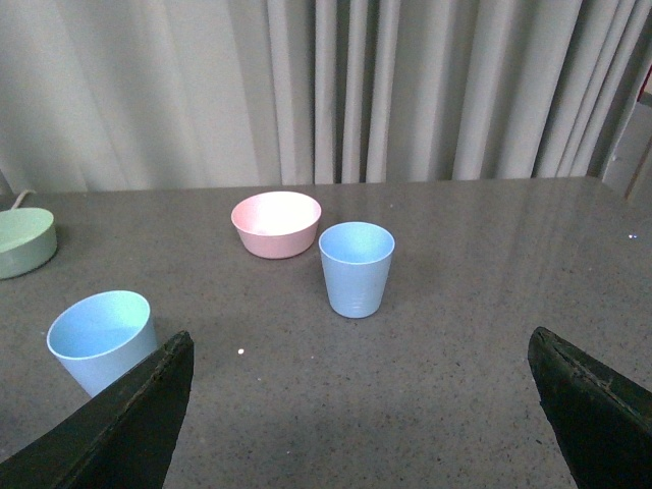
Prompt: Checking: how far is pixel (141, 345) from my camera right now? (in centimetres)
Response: 32.6 cm

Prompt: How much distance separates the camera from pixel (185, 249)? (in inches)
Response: 21.9 in

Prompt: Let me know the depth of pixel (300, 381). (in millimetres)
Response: 368 mm

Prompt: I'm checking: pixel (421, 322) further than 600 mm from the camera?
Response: No

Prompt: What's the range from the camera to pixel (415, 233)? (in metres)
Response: 0.582 m

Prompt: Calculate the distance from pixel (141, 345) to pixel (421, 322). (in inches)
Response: 10.7 in

